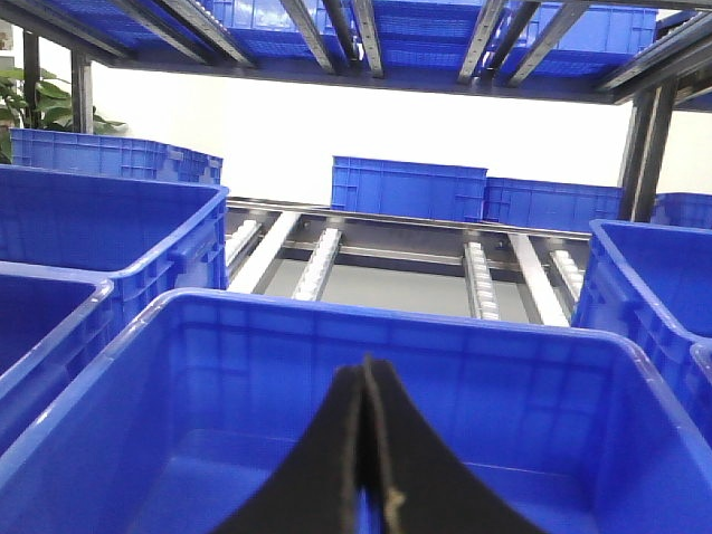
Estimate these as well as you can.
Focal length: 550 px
| pixel (386, 391) distance from viewpoint (centimetres) | 9.9 |
| closer: pixel (451, 188) or pixel (558, 274) | pixel (558, 274) |
| estimated 3D distance, pixel (362, 25) to pixel (386, 391) (centimetres) | 144.8 |
| camera range to pixel (28, 169) (centimetres) | 83.2 |
